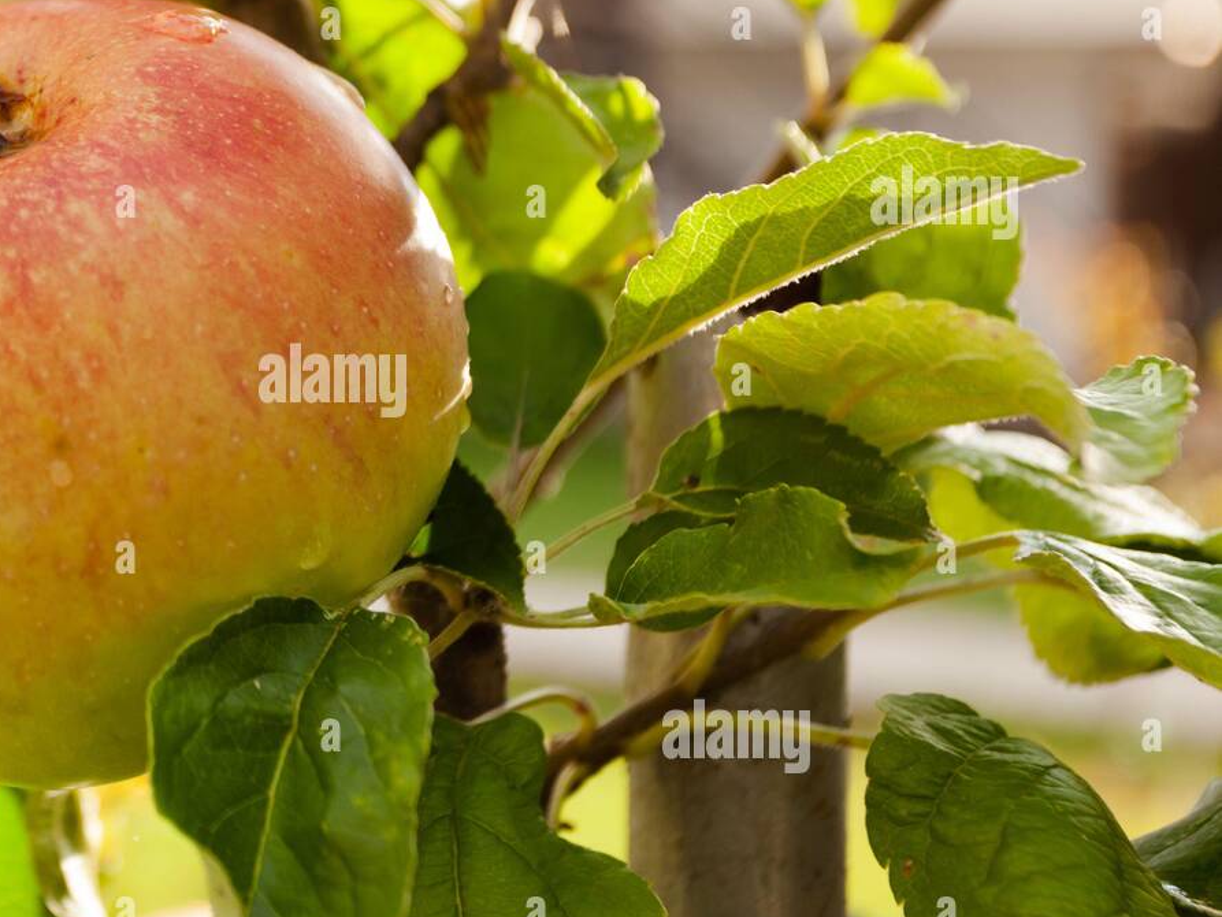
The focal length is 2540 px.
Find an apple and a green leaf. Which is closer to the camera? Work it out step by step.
Apple: at (70, 372), depth ≈ 24.9 cm
Green leaf: at (805, 229), depth ≈ 27.5 cm
Compare the depths: 24.9 < 27.5
Answer: apple
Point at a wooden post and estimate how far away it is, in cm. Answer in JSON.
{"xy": [730, 810], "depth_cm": 33.2}
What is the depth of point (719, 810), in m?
0.331
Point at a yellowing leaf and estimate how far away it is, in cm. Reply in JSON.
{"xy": [897, 370], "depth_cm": 28.3}
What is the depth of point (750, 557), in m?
0.264
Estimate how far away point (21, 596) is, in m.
0.251
